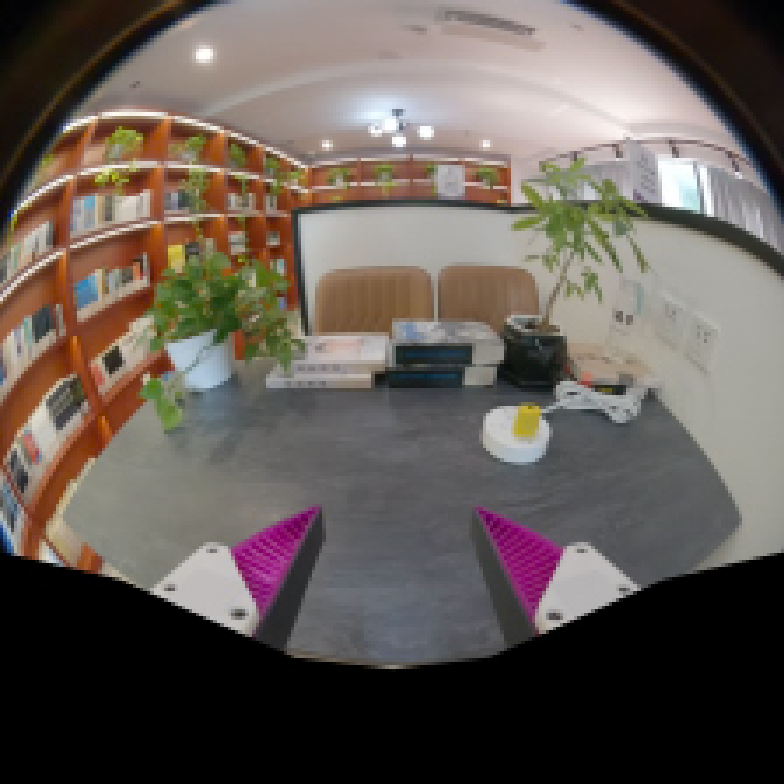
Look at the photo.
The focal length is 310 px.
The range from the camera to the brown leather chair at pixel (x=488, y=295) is 105 cm.
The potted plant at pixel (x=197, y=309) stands 26 cm high.
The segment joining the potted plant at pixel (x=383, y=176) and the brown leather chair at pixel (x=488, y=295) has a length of 404 cm.
